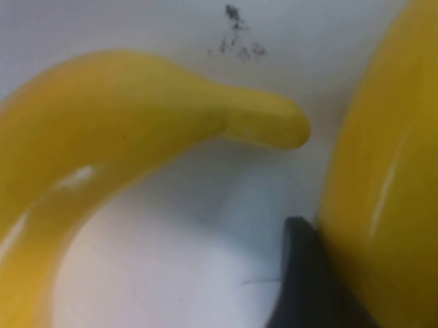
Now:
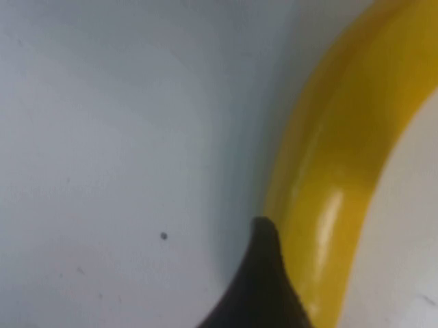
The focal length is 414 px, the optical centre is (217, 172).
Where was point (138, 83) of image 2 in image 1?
out of view
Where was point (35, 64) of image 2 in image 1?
out of view
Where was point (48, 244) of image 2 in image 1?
out of view
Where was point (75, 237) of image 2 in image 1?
out of view
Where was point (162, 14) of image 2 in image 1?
out of view
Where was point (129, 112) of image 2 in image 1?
out of view
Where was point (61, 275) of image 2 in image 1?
out of view
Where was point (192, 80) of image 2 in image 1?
out of view
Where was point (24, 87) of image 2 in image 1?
out of view
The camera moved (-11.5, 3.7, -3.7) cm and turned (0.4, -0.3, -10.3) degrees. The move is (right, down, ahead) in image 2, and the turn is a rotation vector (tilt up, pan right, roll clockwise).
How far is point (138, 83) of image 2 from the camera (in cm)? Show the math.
Match in image 1: out of view, so can't triangulate
Depth by eye ≈ 19.4 cm
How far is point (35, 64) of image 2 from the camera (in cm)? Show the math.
Match in image 1: out of view, so can't triangulate
Depth by eye ≈ 19.9 cm
